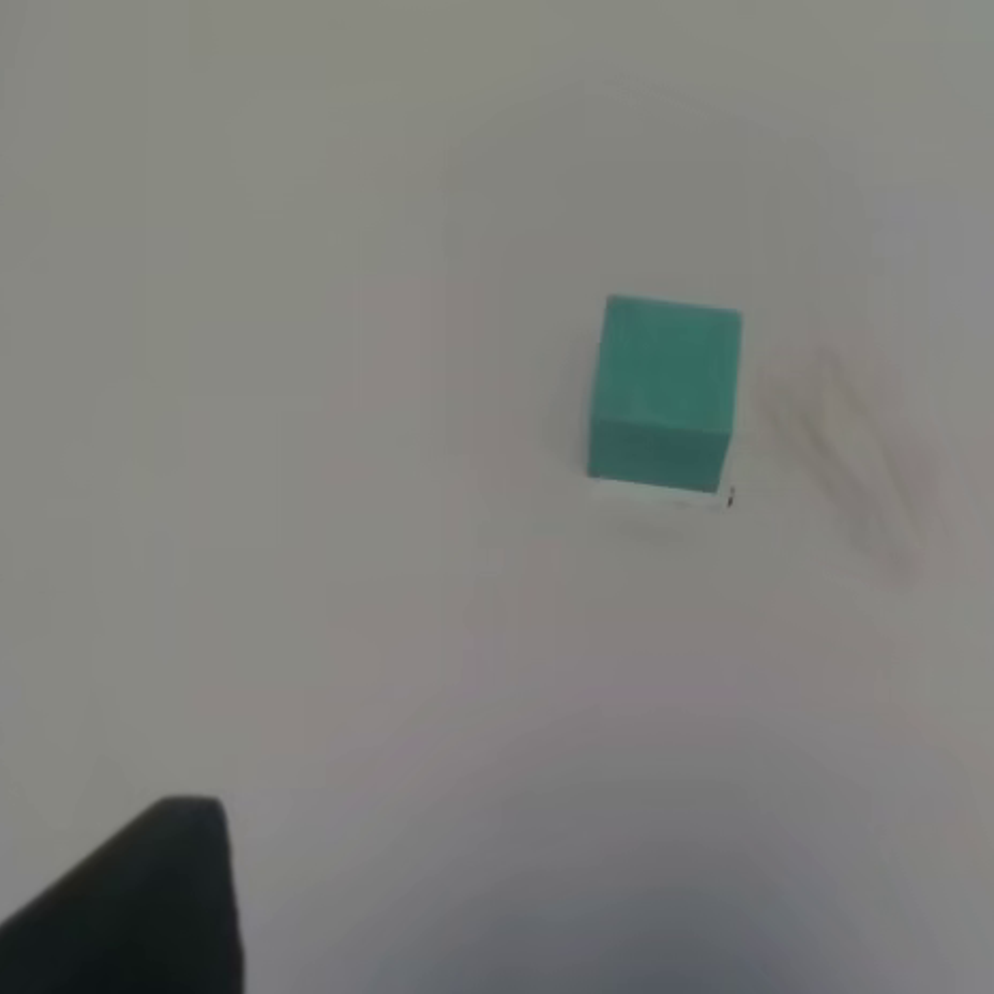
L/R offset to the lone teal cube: Right by 13 mm
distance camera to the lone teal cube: 360 mm
